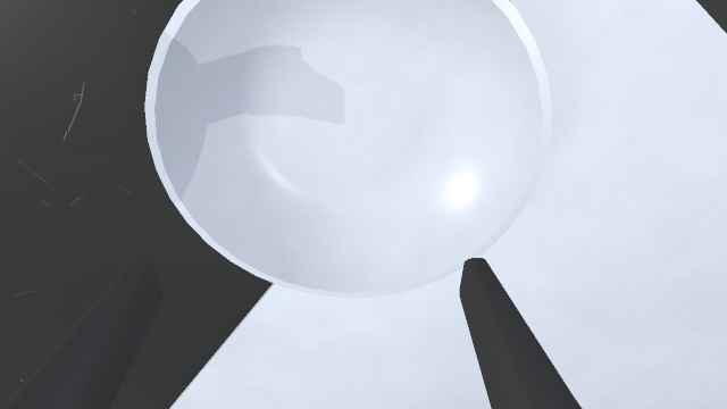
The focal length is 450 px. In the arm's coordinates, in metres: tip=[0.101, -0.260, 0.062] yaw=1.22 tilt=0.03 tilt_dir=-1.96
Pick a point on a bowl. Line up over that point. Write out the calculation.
Bowl: at (349, 134)
Where the gripper would land: (332, 127)
Offset right in the picture ~ 0.006 m
Offset up in the picture ~ -0.003 m
Picture right, in the arm's axes = (cos(yaw), sin(yaw)) = (cos(1.22), sin(1.22)) = (0.344, 0.939)
Picture up, in the arm's axes = (-sin(yaw), cos(yaw)) = (-0.939, 0.344)
Move = offset right * picture right + offset up * picture up = 0.006 * (0.344, 0.939) + (-0.003) * (-0.939, 0.344) = (0.005, 0.005) m
Goal = tip + move = (0.101, -0.260) + (0.005, 0.005) = (0.106, -0.255) m
Length of the move = sqrt(0.005**2 + 0.005**2) = 0.007 m
Already lined up (within 0.02 m)? 0.007 < 0.02, so yes
